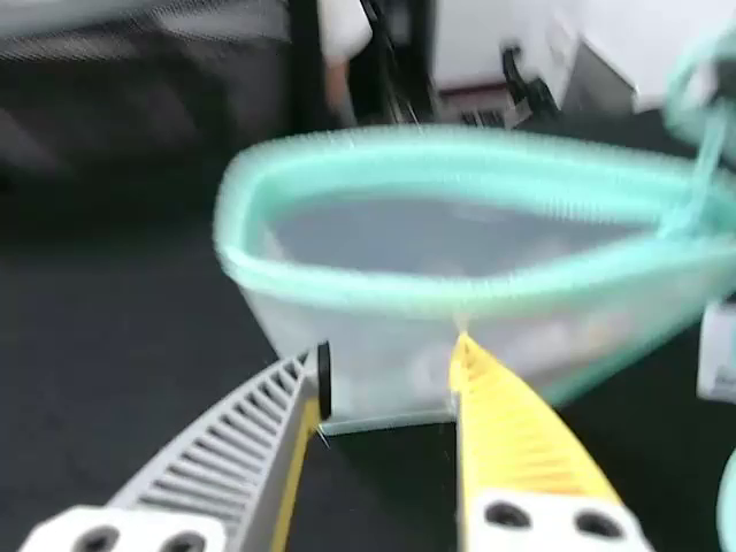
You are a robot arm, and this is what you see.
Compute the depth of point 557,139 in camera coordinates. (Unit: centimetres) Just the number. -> 45.2
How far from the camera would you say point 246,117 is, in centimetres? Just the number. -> 60.6
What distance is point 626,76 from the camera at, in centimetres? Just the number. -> 130.2
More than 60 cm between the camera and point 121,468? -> No
